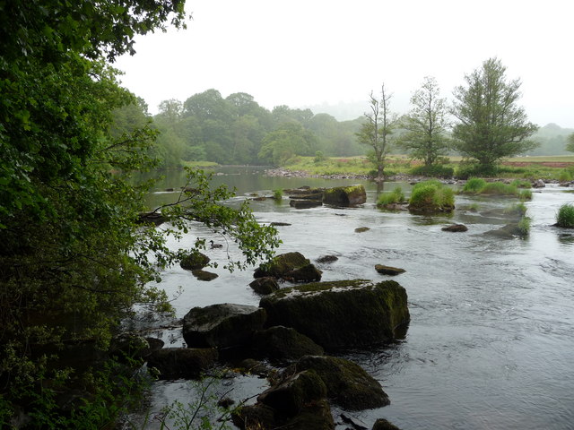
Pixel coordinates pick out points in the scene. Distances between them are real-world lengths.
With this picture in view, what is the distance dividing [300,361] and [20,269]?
4.84m

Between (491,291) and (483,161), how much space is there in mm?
51591

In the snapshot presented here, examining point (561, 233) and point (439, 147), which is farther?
point (439, 147)

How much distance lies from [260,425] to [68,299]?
153 inches

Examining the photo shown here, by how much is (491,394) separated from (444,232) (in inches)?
610

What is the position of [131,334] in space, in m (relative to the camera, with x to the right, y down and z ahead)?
(-3.48, 2.68, 9.27)

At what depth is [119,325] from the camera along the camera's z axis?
10141 millimetres

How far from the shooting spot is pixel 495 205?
31453 mm

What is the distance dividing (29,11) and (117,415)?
559cm

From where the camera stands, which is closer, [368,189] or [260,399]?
[260,399]

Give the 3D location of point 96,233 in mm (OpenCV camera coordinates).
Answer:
(-3110, 300, 6758)

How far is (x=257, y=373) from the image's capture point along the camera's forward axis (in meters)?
8.00

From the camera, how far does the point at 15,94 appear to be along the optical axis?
159 inches

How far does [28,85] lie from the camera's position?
185 inches

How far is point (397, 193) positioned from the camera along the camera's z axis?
33.2 metres

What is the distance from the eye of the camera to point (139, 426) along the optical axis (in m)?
6.42

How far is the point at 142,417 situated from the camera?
668cm

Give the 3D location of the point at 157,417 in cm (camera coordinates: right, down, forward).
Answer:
(-201, 315, 641)

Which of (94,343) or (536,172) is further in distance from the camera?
(536,172)

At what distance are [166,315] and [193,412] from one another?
453cm

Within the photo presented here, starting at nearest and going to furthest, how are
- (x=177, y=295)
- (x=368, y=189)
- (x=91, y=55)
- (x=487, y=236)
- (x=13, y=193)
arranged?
(x=13, y=193) → (x=91, y=55) → (x=177, y=295) → (x=487, y=236) → (x=368, y=189)

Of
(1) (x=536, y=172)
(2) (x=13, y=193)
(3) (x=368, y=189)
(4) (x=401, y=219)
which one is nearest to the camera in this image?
(2) (x=13, y=193)

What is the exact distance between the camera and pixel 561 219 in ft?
73.4
